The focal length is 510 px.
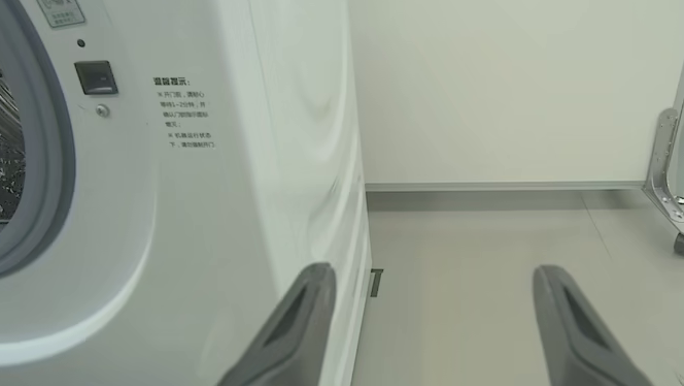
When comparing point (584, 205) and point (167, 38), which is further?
point (584, 205)

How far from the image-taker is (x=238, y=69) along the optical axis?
1.100 ft

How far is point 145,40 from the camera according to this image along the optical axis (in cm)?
32.6

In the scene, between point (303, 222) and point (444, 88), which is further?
point (444, 88)

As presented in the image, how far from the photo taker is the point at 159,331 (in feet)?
1.410

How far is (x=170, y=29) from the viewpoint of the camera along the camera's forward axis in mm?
322

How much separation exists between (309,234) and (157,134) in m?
0.180

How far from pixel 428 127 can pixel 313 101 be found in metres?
0.554

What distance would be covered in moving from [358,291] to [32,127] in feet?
1.663

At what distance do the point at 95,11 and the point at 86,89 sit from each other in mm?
52

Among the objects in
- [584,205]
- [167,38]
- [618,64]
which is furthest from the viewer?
[584,205]

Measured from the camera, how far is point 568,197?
3.860ft

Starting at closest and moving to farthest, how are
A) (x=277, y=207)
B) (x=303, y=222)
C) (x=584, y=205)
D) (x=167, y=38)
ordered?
1. (x=167, y=38)
2. (x=277, y=207)
3. (x=303, y=222)
4. (x=584, y=205)

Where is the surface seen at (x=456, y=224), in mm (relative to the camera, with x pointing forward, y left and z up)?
(1102, -249, -67)

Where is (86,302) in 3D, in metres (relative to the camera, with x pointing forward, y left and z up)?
(0.443, 0.212, -0.092)

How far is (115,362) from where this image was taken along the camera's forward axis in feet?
1.488

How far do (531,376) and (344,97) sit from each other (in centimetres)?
47.0

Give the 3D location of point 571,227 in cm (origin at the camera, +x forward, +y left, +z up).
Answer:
(104.5, -48.9, -7.0)

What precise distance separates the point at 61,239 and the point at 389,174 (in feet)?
2.460

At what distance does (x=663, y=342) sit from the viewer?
69.8 cm

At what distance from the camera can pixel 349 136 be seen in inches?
29.52

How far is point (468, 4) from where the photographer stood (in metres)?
0.945

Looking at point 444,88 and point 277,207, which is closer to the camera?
point 277,207
